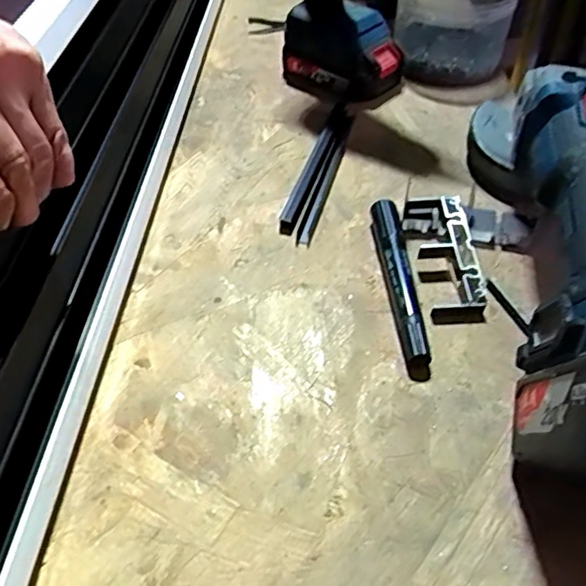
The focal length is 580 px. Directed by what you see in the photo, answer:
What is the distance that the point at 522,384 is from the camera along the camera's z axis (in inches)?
11.73

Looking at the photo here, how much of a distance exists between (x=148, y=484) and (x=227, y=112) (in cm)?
38.4

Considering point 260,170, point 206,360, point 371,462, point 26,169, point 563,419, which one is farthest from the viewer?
point 260,170

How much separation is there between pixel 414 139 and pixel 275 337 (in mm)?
265

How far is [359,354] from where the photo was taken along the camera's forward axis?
355 millimetres

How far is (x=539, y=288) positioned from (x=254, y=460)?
23.1 cm

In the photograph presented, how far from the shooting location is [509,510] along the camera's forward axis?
290mm

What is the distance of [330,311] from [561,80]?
21.4 cm

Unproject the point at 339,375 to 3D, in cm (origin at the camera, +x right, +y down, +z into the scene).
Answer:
(2.8, 4.9, 34.6)

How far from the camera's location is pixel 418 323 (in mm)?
354

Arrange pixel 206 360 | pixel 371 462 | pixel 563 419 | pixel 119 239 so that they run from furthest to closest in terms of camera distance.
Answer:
pixel 119 239 > pixel 206 360 > pixel 371 462 > pixel 563 419

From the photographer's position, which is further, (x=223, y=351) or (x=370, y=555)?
(x=223, y=351)

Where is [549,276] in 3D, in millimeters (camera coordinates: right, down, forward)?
(177, -11, 398)

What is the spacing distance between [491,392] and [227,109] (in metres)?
0.38

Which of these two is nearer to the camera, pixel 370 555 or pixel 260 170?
pixel 370 555

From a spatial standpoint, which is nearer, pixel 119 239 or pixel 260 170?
pixel 119 239

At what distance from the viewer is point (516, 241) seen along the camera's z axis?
16.36 inches

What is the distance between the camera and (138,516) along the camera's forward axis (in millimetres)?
290

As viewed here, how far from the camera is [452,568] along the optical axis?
273mm

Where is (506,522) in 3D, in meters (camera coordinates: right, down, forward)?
(0.106, 0.114, 0.287)

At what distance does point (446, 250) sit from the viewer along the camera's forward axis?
1.304ft

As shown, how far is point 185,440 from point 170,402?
0.03m

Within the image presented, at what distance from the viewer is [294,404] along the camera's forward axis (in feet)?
1.10
